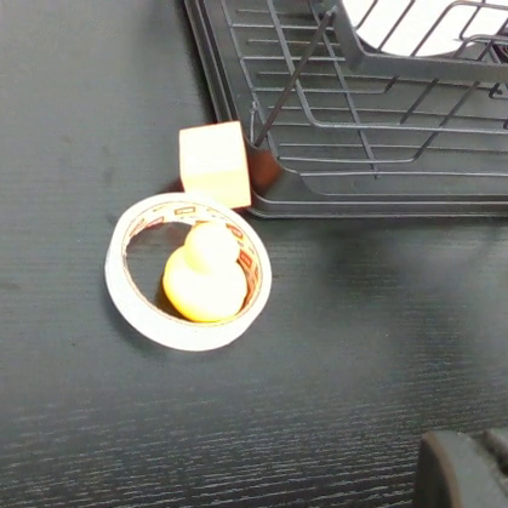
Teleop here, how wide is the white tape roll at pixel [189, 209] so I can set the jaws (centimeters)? 9.3
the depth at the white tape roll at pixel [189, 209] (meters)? 0.443
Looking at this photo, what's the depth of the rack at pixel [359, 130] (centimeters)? 48.9
